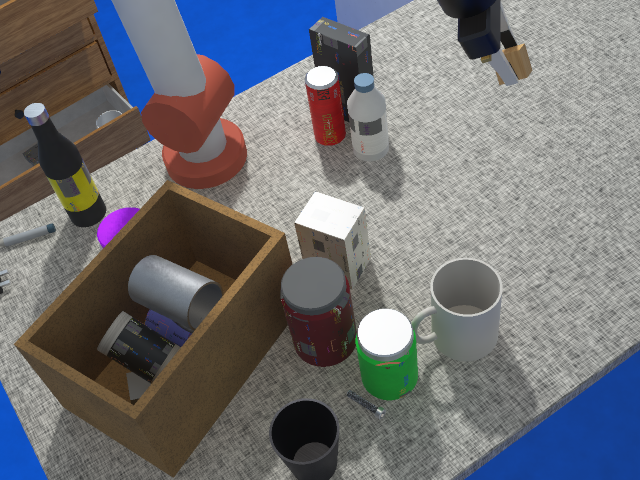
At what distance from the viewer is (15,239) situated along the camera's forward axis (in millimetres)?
1348

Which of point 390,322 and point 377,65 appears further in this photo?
point 377,65

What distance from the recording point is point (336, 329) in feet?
3.559

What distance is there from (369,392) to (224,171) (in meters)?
0.456

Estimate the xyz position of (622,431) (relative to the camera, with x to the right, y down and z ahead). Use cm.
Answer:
(70.7, 44.7, 197.3)

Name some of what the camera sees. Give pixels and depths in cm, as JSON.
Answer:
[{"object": "marker", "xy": [28, 235], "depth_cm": 135.0}, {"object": "bolt", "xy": [367, 404], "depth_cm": 109.9}]

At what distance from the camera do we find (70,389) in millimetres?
1037

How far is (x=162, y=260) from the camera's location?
3.568 feet

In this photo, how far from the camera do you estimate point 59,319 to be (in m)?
1.067

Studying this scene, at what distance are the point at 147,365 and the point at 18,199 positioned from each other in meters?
1.653

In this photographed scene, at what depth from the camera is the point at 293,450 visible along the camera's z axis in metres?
1.070

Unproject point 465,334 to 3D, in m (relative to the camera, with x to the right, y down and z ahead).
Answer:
(0.186, 0.121, 1.079)

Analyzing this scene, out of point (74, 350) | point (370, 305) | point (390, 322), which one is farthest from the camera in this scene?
point (370, 305)

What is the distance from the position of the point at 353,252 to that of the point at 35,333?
0.432 meters

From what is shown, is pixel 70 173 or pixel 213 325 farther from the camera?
pixel 70 173

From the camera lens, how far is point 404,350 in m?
1.026

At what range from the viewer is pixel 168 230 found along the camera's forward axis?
1.196m

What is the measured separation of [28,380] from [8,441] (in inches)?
42.16
